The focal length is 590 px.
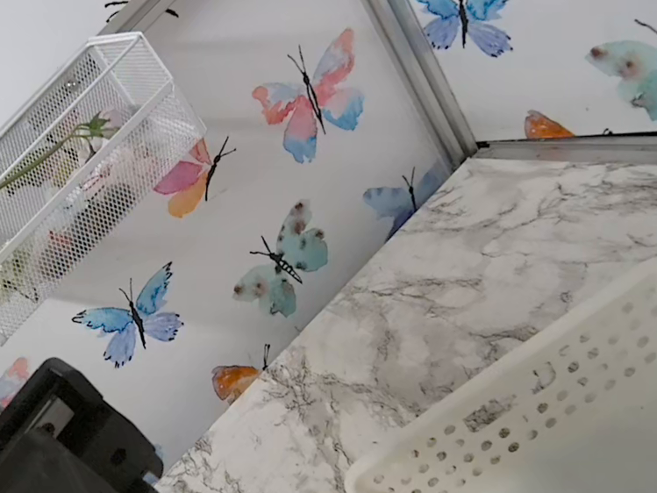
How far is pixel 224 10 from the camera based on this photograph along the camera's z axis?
71.0 cm

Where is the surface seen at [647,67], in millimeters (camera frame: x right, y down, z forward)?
(271, -144, 681)

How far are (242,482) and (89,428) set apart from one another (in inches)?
18.84

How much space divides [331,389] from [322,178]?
0.910ft

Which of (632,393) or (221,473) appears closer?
(632,393)

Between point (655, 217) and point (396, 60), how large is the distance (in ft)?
1.136

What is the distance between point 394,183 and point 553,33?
9.13 inches

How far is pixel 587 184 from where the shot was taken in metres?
0.693

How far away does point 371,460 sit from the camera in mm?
441

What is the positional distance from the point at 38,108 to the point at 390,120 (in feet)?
1.498

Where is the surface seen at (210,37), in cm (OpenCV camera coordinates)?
(-13.9, -22.2, 70.6)

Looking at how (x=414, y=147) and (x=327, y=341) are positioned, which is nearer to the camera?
(x=327, y=341)

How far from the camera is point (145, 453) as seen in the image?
178 millimetres

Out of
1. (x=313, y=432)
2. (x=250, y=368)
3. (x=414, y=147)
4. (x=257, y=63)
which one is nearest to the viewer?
(x=313, y=432)

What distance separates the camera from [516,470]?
0.472 meters

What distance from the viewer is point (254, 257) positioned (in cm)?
78.1

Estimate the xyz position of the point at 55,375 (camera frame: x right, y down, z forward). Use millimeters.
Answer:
(-77, 34, 154)

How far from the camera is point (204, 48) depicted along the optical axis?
0.704 metres

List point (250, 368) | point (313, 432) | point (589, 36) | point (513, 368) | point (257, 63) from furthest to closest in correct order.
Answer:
point (250, 368) > point (257, 63) > point (589, 36) > point (313, 432) > point (513, 368)

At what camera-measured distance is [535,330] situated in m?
0.582

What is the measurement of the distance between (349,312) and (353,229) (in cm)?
15.3

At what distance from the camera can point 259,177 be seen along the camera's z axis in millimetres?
768
